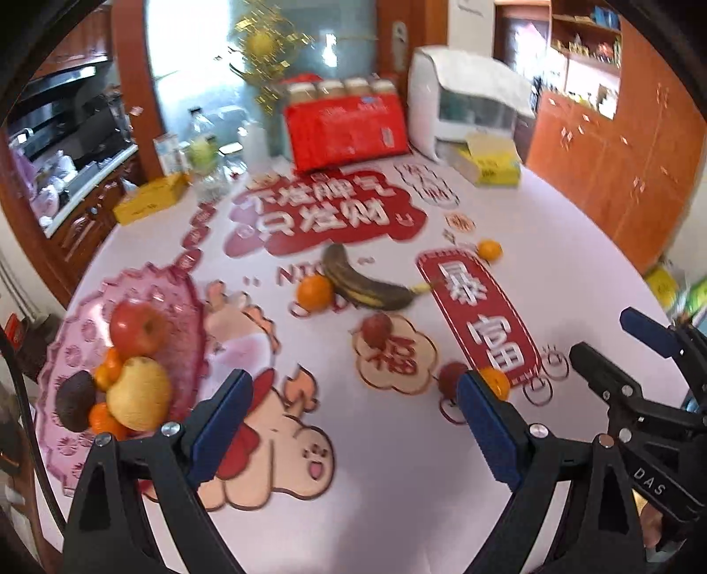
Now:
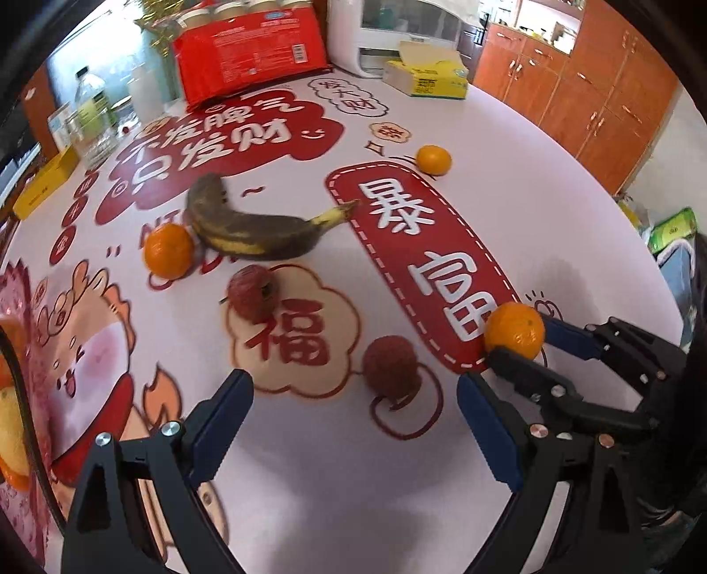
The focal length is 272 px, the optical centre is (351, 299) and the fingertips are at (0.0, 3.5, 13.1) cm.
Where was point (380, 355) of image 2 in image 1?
[448, 373]
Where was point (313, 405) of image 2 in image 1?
[405, 398]
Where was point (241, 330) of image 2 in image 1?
[364, 350]
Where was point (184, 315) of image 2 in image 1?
[322, 337]
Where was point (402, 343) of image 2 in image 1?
[462, 367]
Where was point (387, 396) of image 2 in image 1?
[449, 398]
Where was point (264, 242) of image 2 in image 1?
[383, 299]
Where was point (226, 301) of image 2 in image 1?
[357, 333]
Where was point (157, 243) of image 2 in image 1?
[310, 288]
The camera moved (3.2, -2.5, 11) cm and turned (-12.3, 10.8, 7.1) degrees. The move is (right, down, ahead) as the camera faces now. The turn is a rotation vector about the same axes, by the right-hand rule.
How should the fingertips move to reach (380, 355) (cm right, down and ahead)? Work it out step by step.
Match in image 1: (448, 373)
Lens distortion: small
Corrected for the turn = (448, 373) rotated by (12.3, -10.8, -7.1) degrees = (395, 302)
Disparity in y = 302 − 355 = -53 px
Pixels from centre = 302 − 299 = 3 px
Depth = (focal length × move down − pixels from centre × move ahead) / disparity = (272 × (-2.5) − 3 × 11) / (-53) = (-680 − 33) / (-53) = -713 / (-53) = 13.5 cm
Right of the camera = (x − centre x) × depth / focal length = (380 − 351) × 13.5 / 272 = 1.4 cm
Down from the camera = (y − centre y) × depth / focal length = (355 − 299) × 13.5 / 272 = 2.8 cm
From the fingertips = (right, down, depth) − fingertips = (1.4, 2.8, 13.5) − (0.0, 3.5, 13.1) = (1.4, -0.7, 0.4) cm
Between the fingers? maybe
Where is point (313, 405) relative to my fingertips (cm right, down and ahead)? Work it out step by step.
Match in image 1: (405, 398)
Lens distortion: small
Corrected for the turn = (405, 398) rotated by (12.3, -10.8, -7.1) degrees = (359, 331)
Disparity in y = 331 − 405 = -74 px
Pixels from centre = 331 − 299 = 32 px
Depth = (focal length × move down − pixels from centre × move ahead) / disparity = (272 × (-2.5) − 32 × 11) / (-74) = (-680 − 352) / (-74) = -1032 / (-74) = 13.9 cm
Right of the camera ≈ -2.1 cm
Down from the camera ≈ 5.8 cm
From the fingertips = (right, down, depth) − fingertips = (-2.1, 5.8, 13.9) − (0.0, 3.5, 13.1) = (-2.1, 2.3, 0.8) cm
Between the fingers? no
